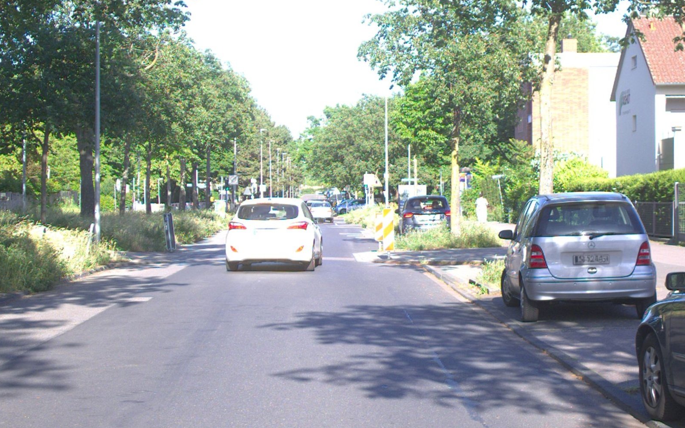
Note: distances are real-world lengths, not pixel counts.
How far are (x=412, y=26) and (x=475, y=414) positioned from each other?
1212 inches

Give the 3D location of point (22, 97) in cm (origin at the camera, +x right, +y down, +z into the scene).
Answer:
(-877, -318, 4044)

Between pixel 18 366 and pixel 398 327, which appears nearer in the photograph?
pixel 18 366

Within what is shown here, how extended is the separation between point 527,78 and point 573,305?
19823 mm

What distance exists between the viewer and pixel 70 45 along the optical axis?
4067 cm

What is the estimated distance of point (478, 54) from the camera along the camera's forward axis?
3867 cm

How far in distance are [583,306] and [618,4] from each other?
7.12m

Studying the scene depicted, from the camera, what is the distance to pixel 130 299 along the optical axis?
70.8 ft

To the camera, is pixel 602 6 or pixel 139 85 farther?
pixel 139 85

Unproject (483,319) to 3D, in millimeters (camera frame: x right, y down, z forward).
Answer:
(1804, 1336, 18907)

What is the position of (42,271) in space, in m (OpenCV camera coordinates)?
(-4.99, 0.96, 24.53)

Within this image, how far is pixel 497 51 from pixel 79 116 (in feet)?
37.8

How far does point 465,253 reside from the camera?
36.3 m

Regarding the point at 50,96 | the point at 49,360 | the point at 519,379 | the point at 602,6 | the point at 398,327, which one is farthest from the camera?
the point at 50,96

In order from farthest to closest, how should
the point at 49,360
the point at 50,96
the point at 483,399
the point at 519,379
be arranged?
the point at 50,96, the point at 49,360, the point at 519,379, the point at 483,399

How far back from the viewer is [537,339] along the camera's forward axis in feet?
54.3

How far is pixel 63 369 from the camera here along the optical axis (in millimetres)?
13278

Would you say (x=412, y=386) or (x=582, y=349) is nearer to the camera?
(x=412, y=386)

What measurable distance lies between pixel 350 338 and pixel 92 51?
87.2 feet

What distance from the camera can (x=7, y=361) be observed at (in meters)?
13.8

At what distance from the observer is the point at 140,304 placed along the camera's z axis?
813 inches

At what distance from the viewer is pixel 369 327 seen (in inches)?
672

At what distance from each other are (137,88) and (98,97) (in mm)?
1119
